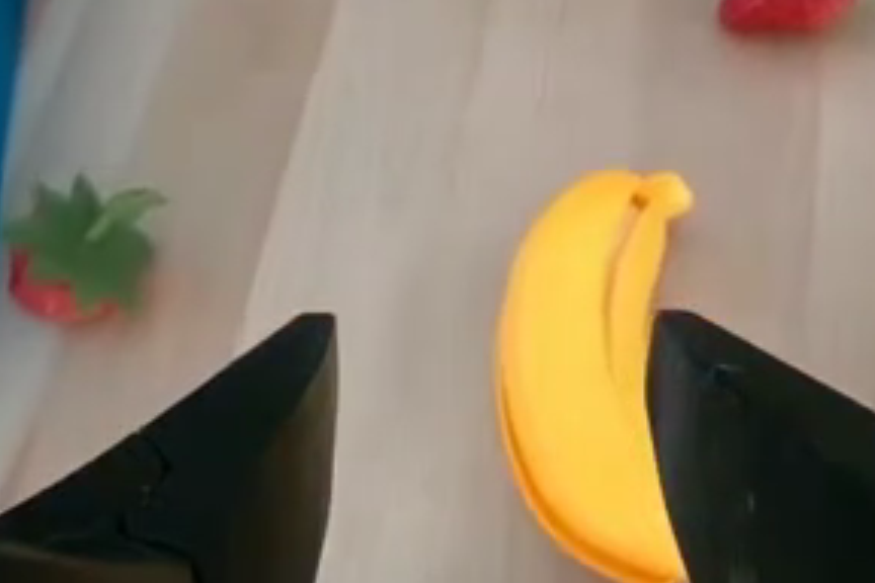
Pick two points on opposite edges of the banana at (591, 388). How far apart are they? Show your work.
Actual size ≈ 8.8 cm
Endpoints: (589, 565), (595, 170)
Apparent size = sqrt((595 - 589)^2 + (565 - 170)^2) = 395 px
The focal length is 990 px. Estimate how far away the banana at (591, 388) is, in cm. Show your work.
Depth = focal length * actual size / apparent size = 990 * 8.8 / 395 = 22.1 cm
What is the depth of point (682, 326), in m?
0.10
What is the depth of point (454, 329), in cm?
24.9
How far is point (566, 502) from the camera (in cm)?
20.7
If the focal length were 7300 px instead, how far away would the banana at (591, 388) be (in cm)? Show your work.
Depth = focal length * actual size / apparent size = 7300 * 8.8 / 395 = 162.6 cm
